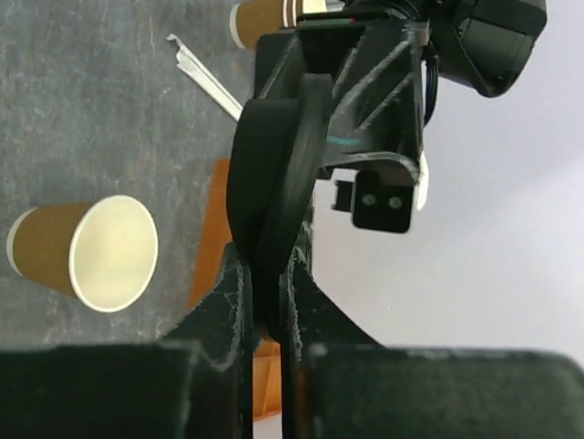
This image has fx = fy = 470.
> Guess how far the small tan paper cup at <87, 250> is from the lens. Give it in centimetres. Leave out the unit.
34.5
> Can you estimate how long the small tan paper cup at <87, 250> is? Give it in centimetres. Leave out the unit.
11.1
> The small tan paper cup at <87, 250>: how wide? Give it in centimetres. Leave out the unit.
7.3
